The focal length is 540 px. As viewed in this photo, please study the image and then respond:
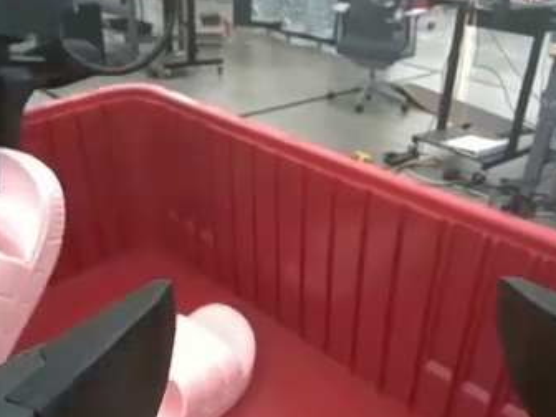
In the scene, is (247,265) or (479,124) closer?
(247,265)

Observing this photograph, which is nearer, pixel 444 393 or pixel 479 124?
pixel 444 393

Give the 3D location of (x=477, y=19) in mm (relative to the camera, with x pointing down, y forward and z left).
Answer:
(-979, 2741, -1030)

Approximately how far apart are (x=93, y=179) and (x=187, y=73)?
4.173 m

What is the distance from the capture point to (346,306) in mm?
455

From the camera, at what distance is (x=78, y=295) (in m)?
0.580

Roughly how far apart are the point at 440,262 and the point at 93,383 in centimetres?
32.9

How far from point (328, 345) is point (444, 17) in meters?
3.847

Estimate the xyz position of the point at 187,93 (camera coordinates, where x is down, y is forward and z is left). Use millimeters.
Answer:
(-877, 4097, 687)

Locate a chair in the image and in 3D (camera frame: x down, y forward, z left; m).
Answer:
(376, 20), at (-1.374, 3.900, -0.720)

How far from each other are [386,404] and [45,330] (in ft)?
1.093

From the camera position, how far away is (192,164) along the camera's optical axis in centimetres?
56.4

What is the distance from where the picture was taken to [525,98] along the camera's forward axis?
2.898 meters

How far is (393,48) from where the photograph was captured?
3806 mm

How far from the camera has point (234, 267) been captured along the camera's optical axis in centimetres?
56.8

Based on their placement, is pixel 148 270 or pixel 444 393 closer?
pixel 444 393

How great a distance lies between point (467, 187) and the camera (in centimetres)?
291.1

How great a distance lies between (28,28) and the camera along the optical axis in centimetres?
33.9
